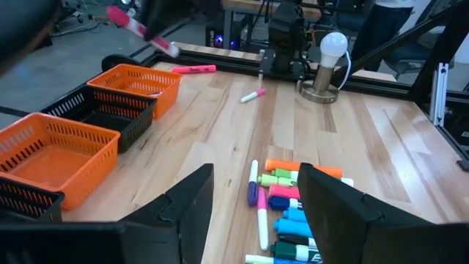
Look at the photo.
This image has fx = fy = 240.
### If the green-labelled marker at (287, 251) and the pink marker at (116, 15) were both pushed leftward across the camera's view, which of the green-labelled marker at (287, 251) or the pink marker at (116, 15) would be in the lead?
the pink marker

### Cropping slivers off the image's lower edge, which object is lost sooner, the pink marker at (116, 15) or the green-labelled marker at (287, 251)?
the green-labelled marker

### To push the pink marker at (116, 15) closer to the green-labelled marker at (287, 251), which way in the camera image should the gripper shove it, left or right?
right

